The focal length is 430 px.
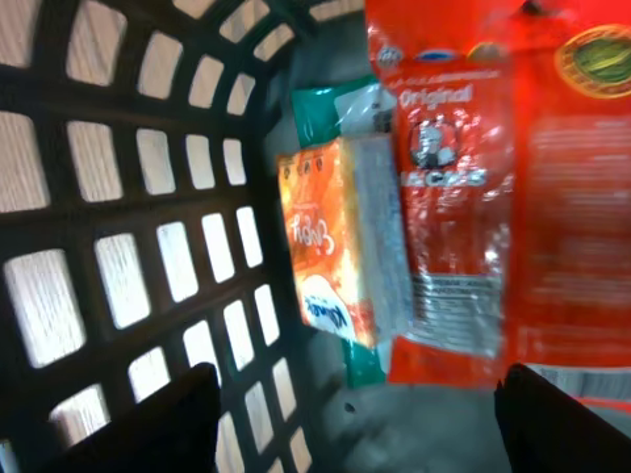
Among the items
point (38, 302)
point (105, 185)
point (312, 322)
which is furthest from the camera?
point (312, 322)

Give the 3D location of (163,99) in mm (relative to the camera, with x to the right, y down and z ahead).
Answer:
(-49, -44, 143)

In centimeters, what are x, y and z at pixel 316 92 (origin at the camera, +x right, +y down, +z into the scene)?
(0.1, -6.2, 18.5)

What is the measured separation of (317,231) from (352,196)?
21mm

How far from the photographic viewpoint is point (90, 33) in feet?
0.371

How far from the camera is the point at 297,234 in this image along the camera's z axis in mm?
167

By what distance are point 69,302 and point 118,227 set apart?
2.6 centimetres

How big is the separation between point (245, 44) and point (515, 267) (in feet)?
0.420

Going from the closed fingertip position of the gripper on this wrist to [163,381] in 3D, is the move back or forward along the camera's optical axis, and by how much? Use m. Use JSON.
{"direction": "forward", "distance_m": 0.038}

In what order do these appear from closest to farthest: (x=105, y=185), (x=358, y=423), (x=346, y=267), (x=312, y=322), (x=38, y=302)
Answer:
(x=38, y=302)
(x=105, y=185)
(x=346, y=267)
(x=312, y=322)
(x=358, y=423)

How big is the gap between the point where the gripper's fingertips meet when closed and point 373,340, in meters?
0.056

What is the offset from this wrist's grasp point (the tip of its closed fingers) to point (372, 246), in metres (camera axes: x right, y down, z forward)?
(0.012, -0.030, 0.051)

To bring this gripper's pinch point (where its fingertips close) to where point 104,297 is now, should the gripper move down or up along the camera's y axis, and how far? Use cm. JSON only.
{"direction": "up", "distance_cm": 1.8}

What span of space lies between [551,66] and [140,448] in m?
0.152

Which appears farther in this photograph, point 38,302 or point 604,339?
point 604,339

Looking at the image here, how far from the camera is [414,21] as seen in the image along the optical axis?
0.148 metres

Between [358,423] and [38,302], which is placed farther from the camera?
[358,423]

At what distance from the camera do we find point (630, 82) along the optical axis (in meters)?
0.127

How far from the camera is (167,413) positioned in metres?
0.079

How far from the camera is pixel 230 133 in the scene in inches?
7.09

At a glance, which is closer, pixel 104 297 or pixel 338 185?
pixel 104 297

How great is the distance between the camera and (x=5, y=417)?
94mm

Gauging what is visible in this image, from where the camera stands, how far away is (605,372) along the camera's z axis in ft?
0.467

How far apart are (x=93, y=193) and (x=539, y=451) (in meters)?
0.121

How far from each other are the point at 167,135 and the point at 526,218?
0.124 metres

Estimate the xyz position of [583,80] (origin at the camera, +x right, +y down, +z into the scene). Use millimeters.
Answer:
(87, -51, 130)

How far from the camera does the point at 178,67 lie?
144mm
